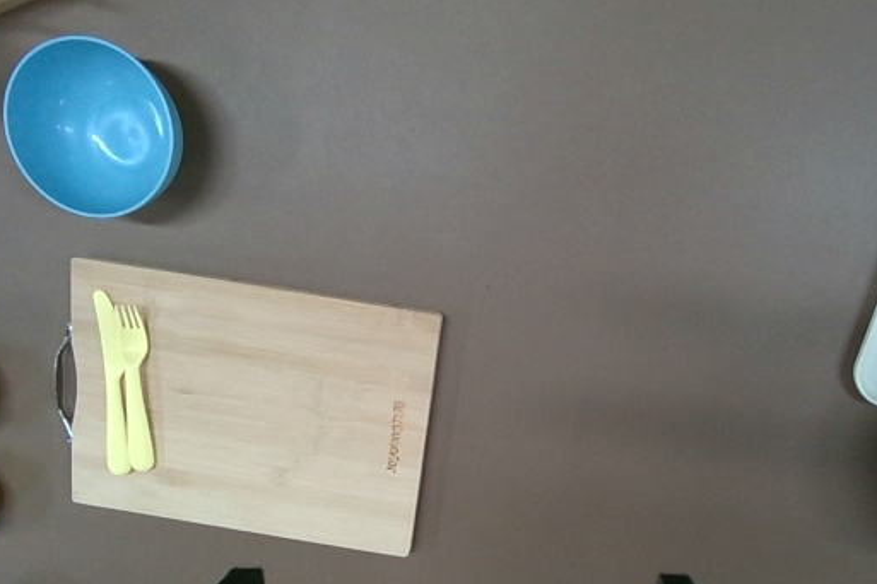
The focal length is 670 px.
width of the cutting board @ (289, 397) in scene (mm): 324
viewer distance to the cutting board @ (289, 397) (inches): 23.7
